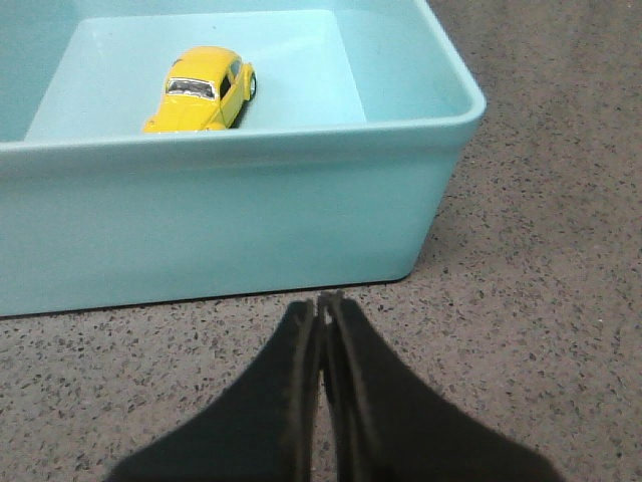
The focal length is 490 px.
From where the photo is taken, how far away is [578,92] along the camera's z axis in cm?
36.2

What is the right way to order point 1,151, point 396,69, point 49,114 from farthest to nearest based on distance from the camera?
point 49,114 > point 396,69 > point 1,151

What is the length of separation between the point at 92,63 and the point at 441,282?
307mm

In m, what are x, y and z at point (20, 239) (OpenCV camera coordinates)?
(-0.113, 0.008, 0.186)

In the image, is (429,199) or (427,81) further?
(427,81)

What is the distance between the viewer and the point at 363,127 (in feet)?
0.530

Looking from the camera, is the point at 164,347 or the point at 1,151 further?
the point at 164,347

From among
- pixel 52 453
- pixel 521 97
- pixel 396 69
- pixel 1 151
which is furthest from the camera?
pixel 521 97

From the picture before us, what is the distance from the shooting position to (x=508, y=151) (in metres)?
0.316

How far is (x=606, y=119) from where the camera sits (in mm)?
339

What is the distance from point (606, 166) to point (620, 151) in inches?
0.81

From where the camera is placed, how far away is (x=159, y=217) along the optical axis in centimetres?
18.4

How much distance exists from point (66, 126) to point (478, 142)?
269mm

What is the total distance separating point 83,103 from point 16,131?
4.9 centimetres

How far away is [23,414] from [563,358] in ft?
0.747

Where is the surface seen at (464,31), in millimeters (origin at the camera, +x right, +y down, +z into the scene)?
(124, -161, 428)

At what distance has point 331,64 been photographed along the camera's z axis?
1.248ft

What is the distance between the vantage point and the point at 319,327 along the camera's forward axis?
0.115 m

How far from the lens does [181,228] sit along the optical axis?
0.191m

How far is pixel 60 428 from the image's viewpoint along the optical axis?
19.5 centimetres

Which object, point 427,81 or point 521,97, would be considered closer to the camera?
point 427,81

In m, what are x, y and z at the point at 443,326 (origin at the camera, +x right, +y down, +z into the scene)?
(0.057, 0.050, 0.229)

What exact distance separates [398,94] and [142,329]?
6.76 inches
